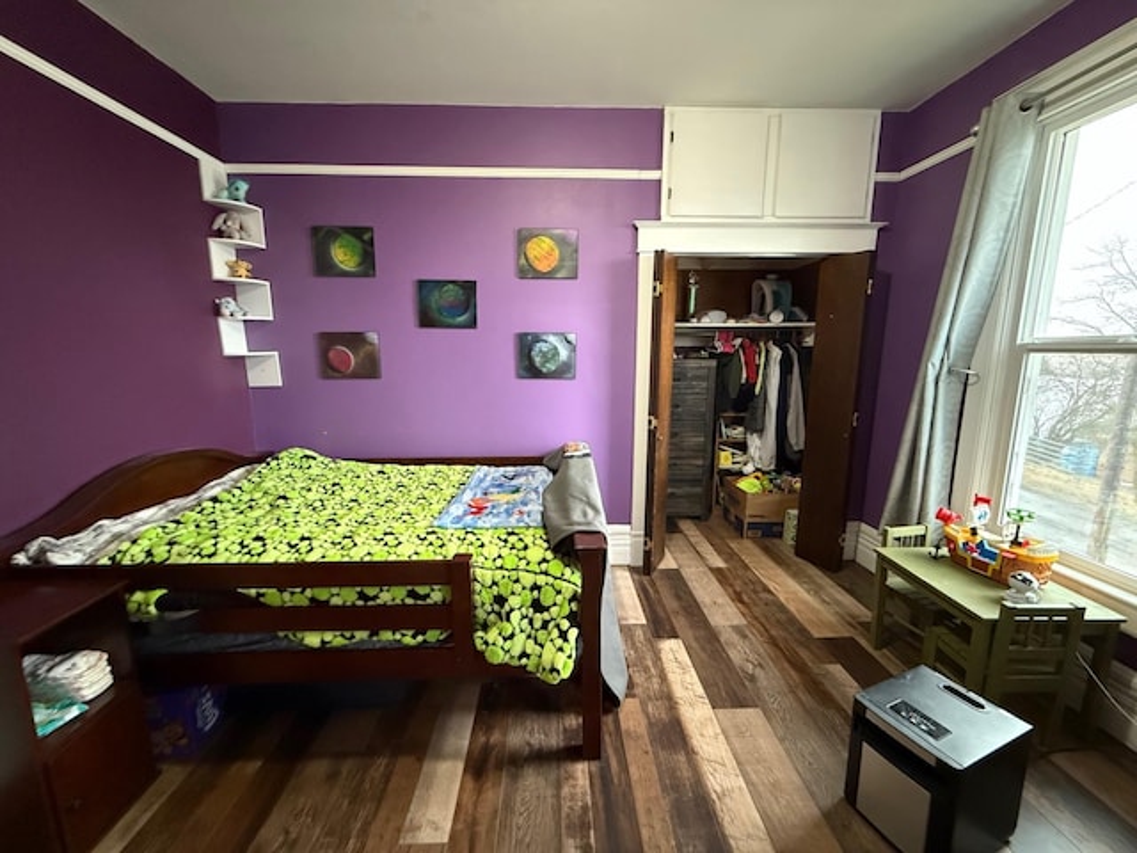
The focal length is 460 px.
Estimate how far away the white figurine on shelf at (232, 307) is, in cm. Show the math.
Endpoints: (215, 309), (247, 311)
Physical size ≈ 16.7 cm
Size in the image = √((247 - 215)² + (311 - 309)²) = 32 px
Depth = focal length × physical size / size in the image = 460 × 16.7 / 32 = 240.1 cm
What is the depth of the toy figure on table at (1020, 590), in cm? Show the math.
Endpoints: (1006, 591), (1042, 591)
Physical size ≈ 12.5 cm
Size in the image = 1042 - 1006 = 36 px
Depth = focal length × physical size / size in the image = 460 × 12.5 / 36 = 159.7 cm
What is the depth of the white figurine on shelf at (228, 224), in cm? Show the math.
Endpoints: (211, 228), (248, 228)
Physical size ≈ 19.5 cm
Size in the image = 248 - 211 = 37 px
Depth = focal length × physical size / size in the image = 460 × 19.5 / 37 = 242.4 cm
